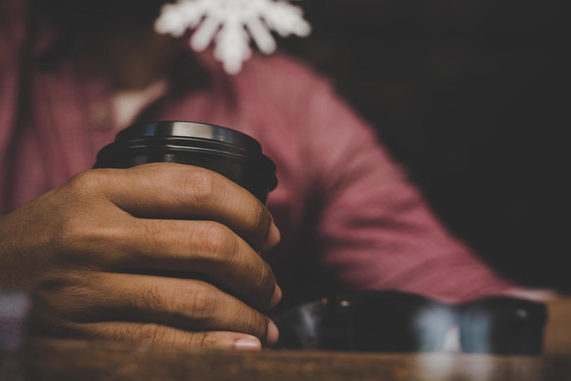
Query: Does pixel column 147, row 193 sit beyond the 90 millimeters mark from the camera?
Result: Yes
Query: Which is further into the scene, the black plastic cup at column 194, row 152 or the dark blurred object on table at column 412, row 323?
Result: The dark blurred object on table
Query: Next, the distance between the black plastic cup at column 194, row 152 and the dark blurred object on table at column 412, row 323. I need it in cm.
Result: Around 15 centimeters
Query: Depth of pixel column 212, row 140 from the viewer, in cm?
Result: Around 20 centimeters
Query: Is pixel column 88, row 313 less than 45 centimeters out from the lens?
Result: Yes
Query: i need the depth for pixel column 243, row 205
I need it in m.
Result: Around 0.20 meters
